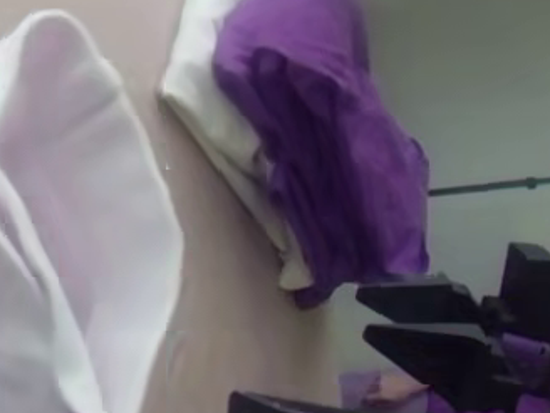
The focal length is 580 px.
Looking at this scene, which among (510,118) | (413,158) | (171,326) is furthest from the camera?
(510,118)

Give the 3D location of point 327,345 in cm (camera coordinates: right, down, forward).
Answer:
(6.9, 16.4, 69.3)

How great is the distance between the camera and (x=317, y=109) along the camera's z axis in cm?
41.3

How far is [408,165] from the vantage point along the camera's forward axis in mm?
583

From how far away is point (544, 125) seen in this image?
1660 mm

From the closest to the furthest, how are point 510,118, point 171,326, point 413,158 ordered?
1. point 171,326
2. point 413,158
3. point 510,118

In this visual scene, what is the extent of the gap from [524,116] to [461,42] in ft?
0.947

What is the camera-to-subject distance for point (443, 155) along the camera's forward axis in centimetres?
178.4

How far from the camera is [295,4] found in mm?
415

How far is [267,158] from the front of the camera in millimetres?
457

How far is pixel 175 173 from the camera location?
0.399 meters

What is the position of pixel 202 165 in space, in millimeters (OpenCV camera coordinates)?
(-55, -31, 440)

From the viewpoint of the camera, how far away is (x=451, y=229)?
4.390 feet

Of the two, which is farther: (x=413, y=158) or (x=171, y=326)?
(x=413, y=158)

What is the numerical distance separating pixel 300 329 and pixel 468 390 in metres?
0.270

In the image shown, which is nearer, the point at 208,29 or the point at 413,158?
the point at 208,29

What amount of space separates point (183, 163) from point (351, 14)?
0.185 metres

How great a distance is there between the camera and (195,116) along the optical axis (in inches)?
16.01

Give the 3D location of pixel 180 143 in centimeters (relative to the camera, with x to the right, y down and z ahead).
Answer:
(-6.7, -4.5, 41.3)

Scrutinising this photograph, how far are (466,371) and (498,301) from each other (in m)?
0.073

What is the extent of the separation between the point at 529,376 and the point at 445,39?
5.008 feet

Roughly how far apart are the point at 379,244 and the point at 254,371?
0.158m
